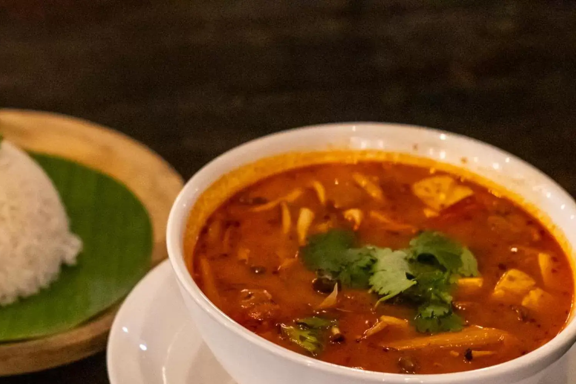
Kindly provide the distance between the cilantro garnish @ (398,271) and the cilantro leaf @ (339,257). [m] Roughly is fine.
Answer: It's about 0.02 m.
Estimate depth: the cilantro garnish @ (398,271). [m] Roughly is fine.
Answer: Looks like 0.40 m.
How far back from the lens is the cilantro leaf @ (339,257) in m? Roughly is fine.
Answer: 0.41 m, roughly.
